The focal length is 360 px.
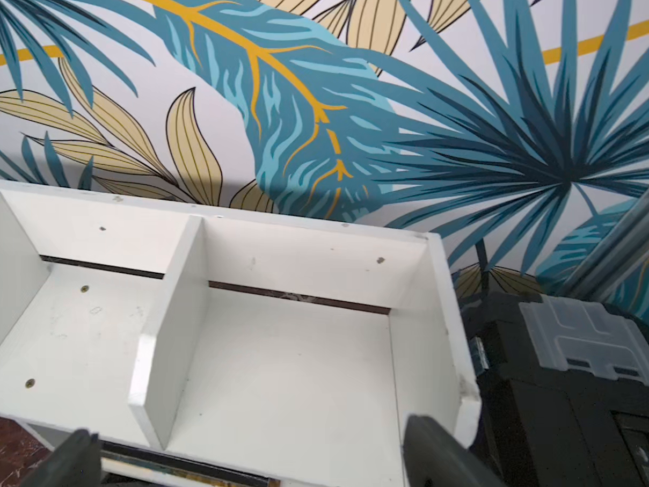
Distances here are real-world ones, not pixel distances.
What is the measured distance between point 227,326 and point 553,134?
1.518ft

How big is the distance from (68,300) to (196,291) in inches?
6.21

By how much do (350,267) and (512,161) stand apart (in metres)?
0.340

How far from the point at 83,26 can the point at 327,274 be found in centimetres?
44.9

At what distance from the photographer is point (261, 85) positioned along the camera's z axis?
18.85 inches

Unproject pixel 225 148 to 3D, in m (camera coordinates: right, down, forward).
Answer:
(-0.158, -0.139, 0.545)

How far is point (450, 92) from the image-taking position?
48.5 cm

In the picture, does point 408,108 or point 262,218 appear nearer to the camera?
point 262,218

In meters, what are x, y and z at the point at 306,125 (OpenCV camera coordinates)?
(-0.030, -0.158, 0.518)

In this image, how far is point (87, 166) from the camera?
0.570 m

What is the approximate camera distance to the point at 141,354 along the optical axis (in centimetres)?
21.1

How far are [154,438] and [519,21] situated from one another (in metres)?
0.520

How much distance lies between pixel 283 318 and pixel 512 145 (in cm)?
38.0

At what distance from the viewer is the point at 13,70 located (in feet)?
1.503

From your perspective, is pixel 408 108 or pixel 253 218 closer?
pixel 253 218

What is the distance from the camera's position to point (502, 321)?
50.6 cm

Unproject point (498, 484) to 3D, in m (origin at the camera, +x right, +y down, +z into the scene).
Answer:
(0.031, 0.041, 0.076)

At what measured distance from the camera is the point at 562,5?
0.423 m

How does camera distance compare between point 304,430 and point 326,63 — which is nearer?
point 304,430

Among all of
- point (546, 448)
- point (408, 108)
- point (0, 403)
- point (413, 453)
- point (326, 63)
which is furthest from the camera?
point (408, 108)

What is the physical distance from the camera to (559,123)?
1.670 feet

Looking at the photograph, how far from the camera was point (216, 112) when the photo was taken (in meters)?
0.504

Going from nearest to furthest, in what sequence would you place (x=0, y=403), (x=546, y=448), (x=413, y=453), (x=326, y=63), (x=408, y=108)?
1. (x=413, y=453)
2. (x=0, y=403)
3. (x=546, y=448)
4. (x=326, y=63)
5. (x=408, y=108)
